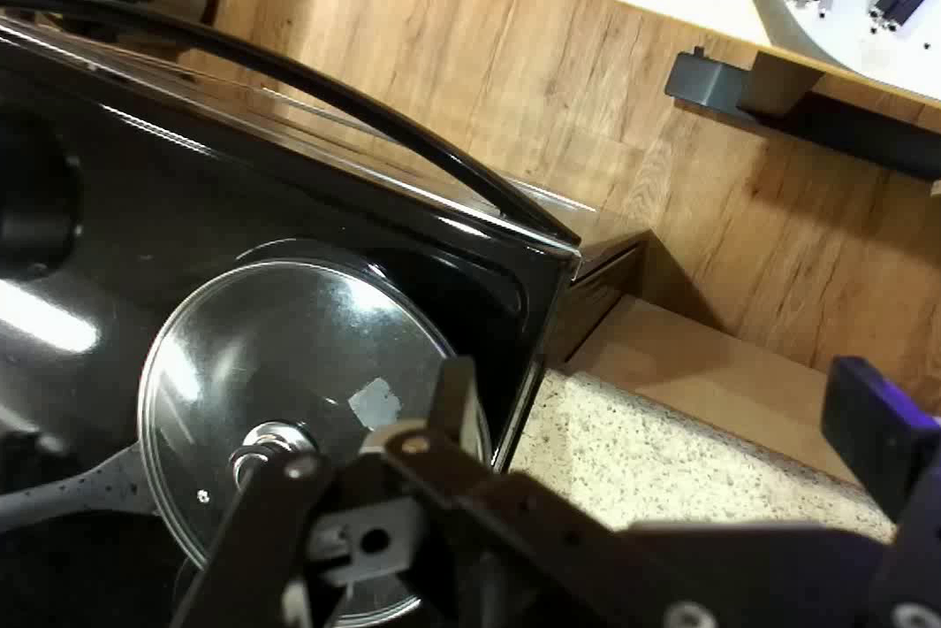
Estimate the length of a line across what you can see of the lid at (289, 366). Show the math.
True size: about 22.3 cm
Edge pixels: (145, 464), (399, 294)
Size in pixels = sqrt((399 - 145)^2 + (464 - 294)^2) = 306 px
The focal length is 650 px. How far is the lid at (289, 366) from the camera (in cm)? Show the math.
Depth = focal length * true size / size in pixels = 650 * 22.3 / 306 = 47.4 cm
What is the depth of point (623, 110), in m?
1.35
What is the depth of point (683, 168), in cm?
133.9
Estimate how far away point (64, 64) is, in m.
0.49
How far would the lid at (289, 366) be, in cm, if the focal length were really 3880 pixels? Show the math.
Depth = focal length * true size / size in pixels = 3880 * 22.3 / 306 = 282.8 cm
